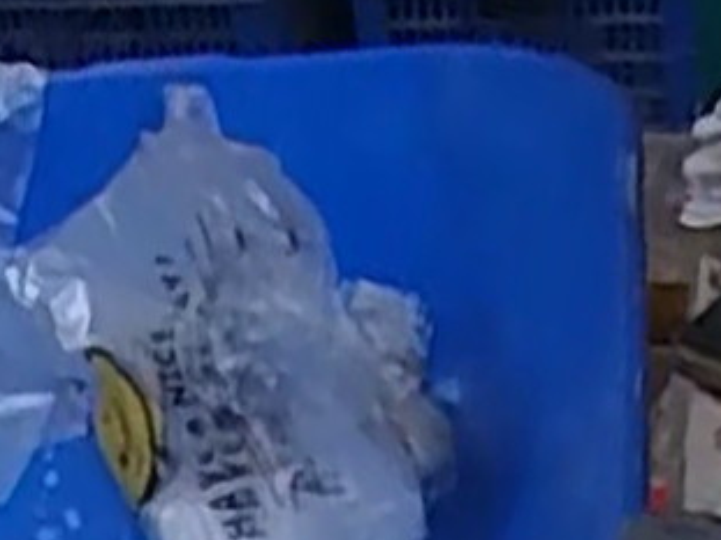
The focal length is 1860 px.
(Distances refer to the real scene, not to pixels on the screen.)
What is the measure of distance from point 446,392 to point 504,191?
0.11m

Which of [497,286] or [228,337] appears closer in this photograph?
[228,337]

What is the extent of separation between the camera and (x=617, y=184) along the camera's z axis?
0.83 meters

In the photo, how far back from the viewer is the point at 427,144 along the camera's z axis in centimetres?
99.0

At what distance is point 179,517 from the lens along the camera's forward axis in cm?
86.3

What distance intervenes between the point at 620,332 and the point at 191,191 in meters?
0.21

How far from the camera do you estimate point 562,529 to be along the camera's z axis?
926 mm

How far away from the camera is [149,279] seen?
2.904ft

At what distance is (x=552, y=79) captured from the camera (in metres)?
0.88

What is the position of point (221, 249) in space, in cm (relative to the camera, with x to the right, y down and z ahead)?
(-6.2, -0.9, 83.0)

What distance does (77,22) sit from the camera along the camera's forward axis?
200.4cm

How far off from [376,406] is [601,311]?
0.374 ft

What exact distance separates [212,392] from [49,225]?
7.30 inches

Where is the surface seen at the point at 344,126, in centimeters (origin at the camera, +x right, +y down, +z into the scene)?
(-0.9, -7.9, 102.7)

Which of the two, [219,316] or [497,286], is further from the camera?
[497,286]

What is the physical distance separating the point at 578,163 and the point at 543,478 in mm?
174

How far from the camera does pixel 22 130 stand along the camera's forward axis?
98.7cm

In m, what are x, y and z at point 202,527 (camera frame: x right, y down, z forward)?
(-0.073, 0.118, 0.854)

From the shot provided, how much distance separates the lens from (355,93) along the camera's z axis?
1.01m

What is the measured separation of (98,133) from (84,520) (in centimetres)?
19.9

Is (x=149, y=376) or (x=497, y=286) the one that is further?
(x=497, y=286)
